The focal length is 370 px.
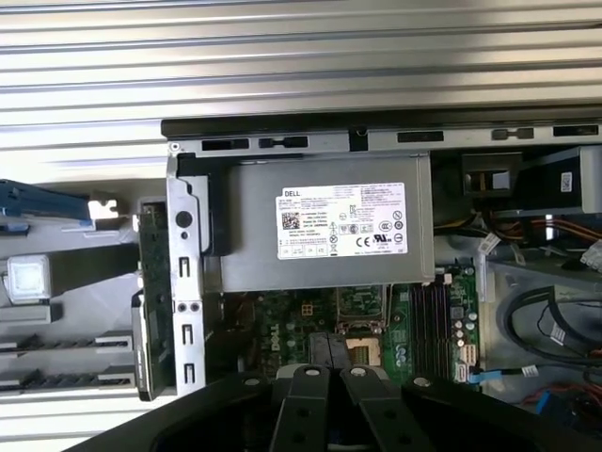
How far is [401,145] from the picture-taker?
0.701 ft

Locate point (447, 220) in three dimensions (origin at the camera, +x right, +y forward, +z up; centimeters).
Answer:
(14.6, 37.2, 0.9)

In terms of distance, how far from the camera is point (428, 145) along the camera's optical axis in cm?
21.4

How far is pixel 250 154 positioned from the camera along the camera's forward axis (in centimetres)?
21.2

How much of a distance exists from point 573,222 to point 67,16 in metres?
0.540

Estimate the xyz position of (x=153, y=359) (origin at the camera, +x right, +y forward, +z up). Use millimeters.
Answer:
(-122, 306, -107)

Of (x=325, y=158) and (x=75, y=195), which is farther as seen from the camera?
(x=75, y=195)

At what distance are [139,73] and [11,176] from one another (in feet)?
0.550

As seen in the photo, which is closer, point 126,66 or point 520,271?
point 520,271

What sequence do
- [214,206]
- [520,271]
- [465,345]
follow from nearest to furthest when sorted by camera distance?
[214,206], [520,271], [465,345]

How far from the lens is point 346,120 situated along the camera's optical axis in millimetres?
212

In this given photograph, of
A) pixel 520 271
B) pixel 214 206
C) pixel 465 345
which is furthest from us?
pixel 465 345

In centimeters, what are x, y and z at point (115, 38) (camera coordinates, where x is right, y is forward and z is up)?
(-18.9, 37.4, 19.5)

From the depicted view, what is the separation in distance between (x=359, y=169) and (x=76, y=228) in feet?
0.983

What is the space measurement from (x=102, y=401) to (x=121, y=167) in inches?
9.53

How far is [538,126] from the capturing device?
214mm

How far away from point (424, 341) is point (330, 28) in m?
0.324

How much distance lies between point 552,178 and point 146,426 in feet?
0.904

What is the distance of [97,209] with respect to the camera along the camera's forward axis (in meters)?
0.337

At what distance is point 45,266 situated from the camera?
235mm

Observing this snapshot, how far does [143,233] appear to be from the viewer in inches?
11.73

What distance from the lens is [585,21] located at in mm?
364

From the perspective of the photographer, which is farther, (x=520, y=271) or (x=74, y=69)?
(x=74, y=69)
